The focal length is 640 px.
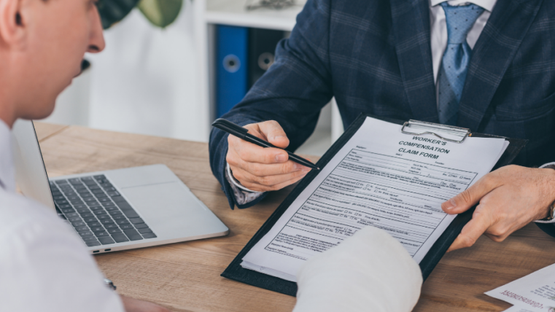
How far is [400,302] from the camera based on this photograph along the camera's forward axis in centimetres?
68

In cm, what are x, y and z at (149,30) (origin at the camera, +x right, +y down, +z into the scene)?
(-59, -57, 294)

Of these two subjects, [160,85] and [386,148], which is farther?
[160,85]

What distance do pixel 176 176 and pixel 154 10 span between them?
1614 mm

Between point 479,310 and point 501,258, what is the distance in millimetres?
151

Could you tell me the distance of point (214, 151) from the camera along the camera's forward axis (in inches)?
46.5

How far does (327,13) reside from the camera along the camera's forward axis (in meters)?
1.42

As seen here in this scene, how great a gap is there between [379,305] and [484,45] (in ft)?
2.62

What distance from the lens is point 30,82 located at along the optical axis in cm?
60

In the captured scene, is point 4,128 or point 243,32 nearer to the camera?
point 4,128

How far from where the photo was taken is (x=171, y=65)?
2.98m

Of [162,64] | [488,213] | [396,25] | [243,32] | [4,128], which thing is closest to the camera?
[4,128]

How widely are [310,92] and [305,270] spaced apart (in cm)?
73

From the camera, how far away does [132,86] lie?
3.08 metres

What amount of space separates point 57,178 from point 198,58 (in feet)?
3.86

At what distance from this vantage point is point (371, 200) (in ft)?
3.01

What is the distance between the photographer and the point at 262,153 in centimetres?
103

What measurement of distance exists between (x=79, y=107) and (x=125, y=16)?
747mm

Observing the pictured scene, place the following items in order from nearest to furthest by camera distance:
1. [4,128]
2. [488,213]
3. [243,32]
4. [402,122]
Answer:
[4,128] < [488,213] < [402,122] < [243,32]

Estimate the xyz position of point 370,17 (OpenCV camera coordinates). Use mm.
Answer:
(205, -305, 1391)

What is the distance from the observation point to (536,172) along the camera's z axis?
97 centimetres

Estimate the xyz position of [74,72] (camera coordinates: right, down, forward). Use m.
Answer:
(-0.21, -0.09, 0.66)

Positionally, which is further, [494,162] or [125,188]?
[125,188]
